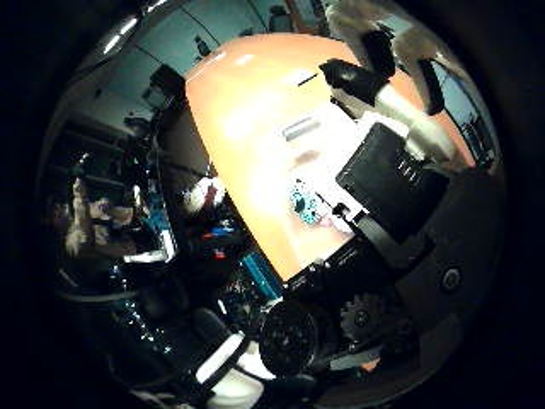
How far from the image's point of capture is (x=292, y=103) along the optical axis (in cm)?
54.0

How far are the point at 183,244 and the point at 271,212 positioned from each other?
20.43 inches

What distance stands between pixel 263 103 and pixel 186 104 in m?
3.933

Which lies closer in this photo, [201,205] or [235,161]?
[235,161]

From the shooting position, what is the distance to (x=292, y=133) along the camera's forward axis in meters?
0.355

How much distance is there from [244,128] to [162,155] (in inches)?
31.33

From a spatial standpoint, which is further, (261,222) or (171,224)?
(171,224)

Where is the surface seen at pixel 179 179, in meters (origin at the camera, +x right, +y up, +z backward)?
(-1.763, 0.416, -2.173)

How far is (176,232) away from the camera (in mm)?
599

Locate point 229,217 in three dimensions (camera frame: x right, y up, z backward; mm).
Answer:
(-376, -150, -1146)

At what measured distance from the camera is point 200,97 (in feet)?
2.944

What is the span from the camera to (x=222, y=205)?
1196 mm

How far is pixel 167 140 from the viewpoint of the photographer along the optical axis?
272.4 centimetres

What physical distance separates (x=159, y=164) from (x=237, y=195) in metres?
0.770

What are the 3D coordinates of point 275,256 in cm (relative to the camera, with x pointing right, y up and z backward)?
(2.0, -21.6, -47.6)

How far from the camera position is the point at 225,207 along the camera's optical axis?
117.9 centimetres

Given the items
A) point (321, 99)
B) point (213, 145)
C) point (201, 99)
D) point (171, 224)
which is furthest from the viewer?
point (201, 99)

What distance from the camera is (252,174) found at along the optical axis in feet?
1.832

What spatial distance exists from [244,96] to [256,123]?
300 mm

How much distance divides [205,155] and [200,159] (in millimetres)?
134

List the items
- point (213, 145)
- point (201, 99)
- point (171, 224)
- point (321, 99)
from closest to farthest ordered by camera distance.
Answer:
point (321, 99) → point (171, 224) → point (213, 145) → point (201, 99)

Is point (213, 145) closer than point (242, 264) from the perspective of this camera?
No

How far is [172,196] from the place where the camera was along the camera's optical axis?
2.478ft
